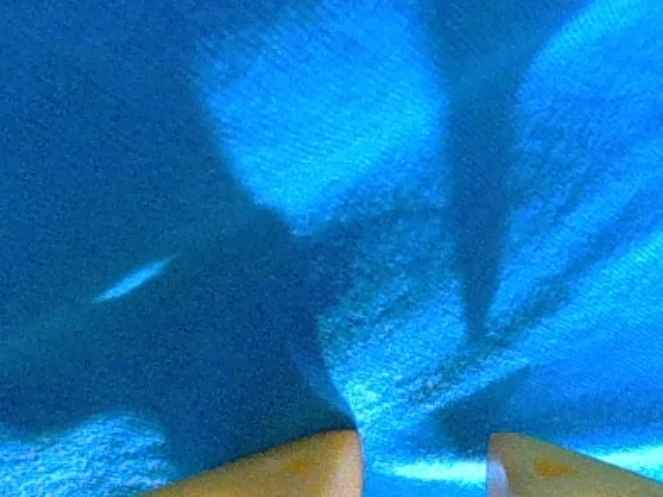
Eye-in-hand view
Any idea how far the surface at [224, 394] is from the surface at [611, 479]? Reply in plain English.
The distance of the surface at [224, 394] from the surface at [611, 479] is about 2 inches.
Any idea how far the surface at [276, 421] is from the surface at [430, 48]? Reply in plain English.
The distance of the surface at [276, 421] from the surface at [430, 48] is about 2 inches.
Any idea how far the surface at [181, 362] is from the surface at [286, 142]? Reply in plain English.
The distance of the surface at [181, 362] from the surface at [286, 142] is about 1 inch.
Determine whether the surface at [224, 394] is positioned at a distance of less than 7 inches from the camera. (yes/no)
yes
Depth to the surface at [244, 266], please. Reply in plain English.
The surface at [244, 266] has a depth from the camera of 3 inches.
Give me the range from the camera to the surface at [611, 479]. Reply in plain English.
The estimated depth of the surface at [611, 479] from the camera is 3 inches.
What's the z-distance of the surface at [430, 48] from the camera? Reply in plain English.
The range from the camera to the surface at [430, 48] is 3 inches.
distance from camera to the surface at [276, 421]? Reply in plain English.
As far as I can tell, the surface at [276, 421] is 3 inches from the camera.
